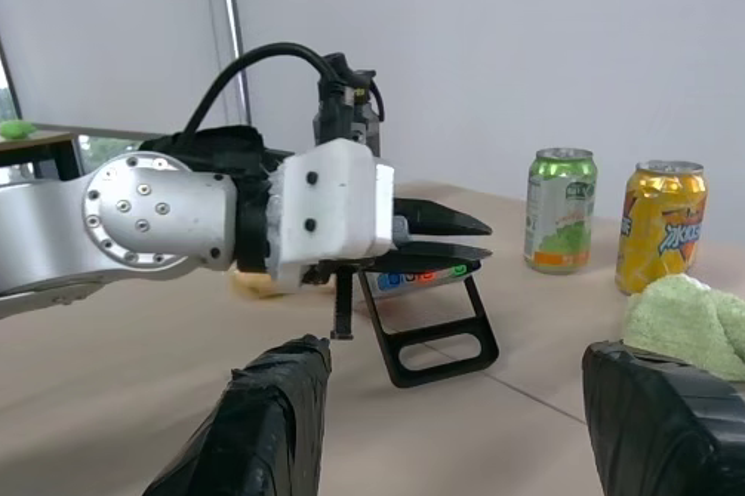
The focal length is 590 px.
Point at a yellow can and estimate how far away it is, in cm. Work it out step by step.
Location: (665, 191)
Endpoints: (623, 223), (699, 233)
Size in pixels = √((699 - 623)² + (233 - 223)²) = 77 px
Actual size ≈ 5.4 cm
Depth = focal length · actual size / size in pixels = 590 · 5.4 / 77 = 41.4 cm
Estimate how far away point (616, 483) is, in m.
0.08
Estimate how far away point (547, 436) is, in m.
0.32
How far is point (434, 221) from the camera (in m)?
0.33
